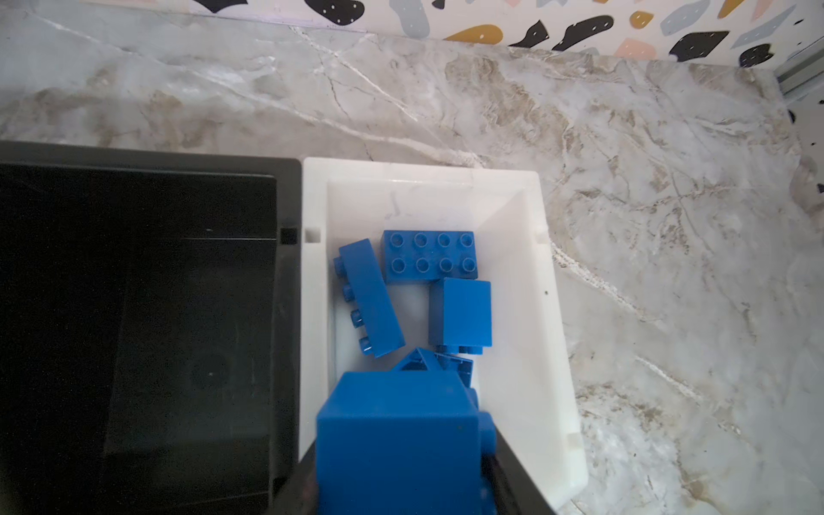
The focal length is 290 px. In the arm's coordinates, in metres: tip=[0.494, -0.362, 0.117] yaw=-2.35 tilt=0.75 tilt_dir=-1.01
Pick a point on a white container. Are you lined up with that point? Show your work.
White container: pixel (362, 197)
Going straight down, the gripper lands at: (403, 438)
Gap right in the image ≈ -0.014 m
Gap up in the image ≈ 0.097 m
Image right, in the arm's axes = (cos(yaw), sin(yaw)) = (cos(-2.35), sin(-2.35)) = (-0.703, -0.711)
Image up, in the arm's axes = (-sin(yaw), cos(yaw)) = (0.711, -0.703)
Move = gap right × image right + gap up × image up = -0.014 × (-0.703, -0.711) + 0.097 × (0.711, -0.703) = (0.079, -0.058) m
Target = tip + move = (0.494, -0.362) + (0.079, -0.058) = (0.573, -0.420) m
Length of the move = √(0.079² + (-0.058)²) = 0.098 m
Lined up (within 0.02 m)? 0.098 ≥ 0.02, so no
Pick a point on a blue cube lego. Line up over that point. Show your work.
Blue cube lego: pixel (401, 442)
Going straight down, the gripper lands at: (403, 438)
Gap right in the image ≈ -0.006 m
Gap up in the image ≈ 0.006 m
Image right, in the arm's axes = (cos(yaw), sin(yaw)) = (cos(-2.35), sin(-2.35)) = (-0.703, -0.711)
Image up, in the arm's axes = (-sin(yaw), cos(yaw)) = (0.711, -0.703)
Move = gap right × image right + gap up × image up = -0.006 × (-0.703, -0.711) + 0.006 × (0.711, -0.703) = (0.008, 0.000) m
Target = tip + move = (0.494, -0.362) + (0.008, 0.000) = (0.502, -0.362) m
Length of the move = √(0.008² + 0.000²) = 0.008 m
Lined up before the move (within 0.02 m)? 0.008 < 0.02, so yes
